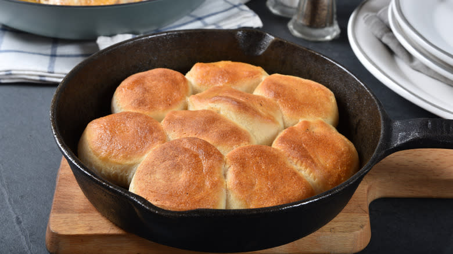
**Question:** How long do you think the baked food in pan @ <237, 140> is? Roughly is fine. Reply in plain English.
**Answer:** The estimated length of the baked food in pan @ <237, 140> is 21 centimeters.

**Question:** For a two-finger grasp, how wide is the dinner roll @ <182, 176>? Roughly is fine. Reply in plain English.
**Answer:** Side to side, the width of the dinner roll @ <182, 176> is about 7 centimeters.

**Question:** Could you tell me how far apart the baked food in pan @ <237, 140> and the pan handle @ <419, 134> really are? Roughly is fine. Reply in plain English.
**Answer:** The vector from the baked food in pan @ <237, 140> to the pan handle @ <419, 134> has a length of 14 centimeters.

